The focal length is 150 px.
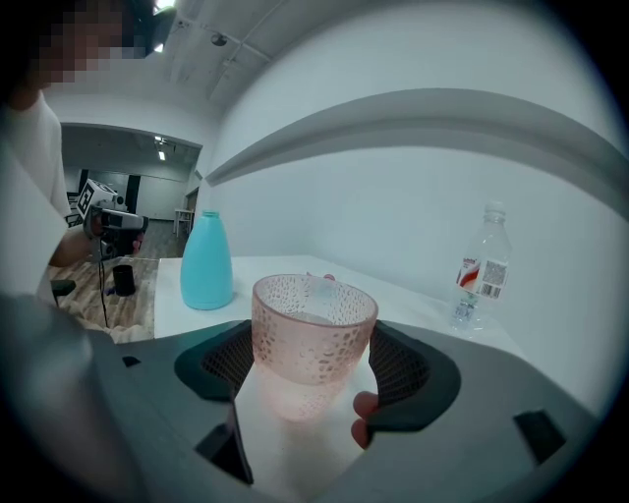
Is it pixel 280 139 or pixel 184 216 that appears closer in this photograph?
pixel 280 139

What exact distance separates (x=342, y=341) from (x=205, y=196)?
11.358 feet

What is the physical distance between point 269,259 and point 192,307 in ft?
1.171

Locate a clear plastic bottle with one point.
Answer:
[479,271]

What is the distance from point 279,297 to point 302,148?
1.035 metres

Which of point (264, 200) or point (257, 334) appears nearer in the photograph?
point (257, 334)

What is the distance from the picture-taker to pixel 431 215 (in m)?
0.444

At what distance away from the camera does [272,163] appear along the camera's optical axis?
1.084 meters

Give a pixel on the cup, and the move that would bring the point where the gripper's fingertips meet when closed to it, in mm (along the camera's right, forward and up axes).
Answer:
(315, 330), offset (9, -46, 17)

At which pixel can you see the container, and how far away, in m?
(206, 262), 0.174 m

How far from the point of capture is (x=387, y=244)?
553 millimetres

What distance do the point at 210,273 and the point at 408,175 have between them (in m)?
0.689

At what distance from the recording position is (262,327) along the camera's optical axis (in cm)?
7.0

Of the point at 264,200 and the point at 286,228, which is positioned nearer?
the point at 286,228

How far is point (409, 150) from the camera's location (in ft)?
1.560

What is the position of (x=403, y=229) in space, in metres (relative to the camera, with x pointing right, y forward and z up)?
(0.354, 0.514, 0.076)

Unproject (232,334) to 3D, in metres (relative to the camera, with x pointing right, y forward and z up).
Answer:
(-0.040, 0.064, -0.043)

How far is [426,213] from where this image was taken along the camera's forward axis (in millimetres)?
458

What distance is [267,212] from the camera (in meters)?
1.109

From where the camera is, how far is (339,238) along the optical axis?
69.8 centimetres
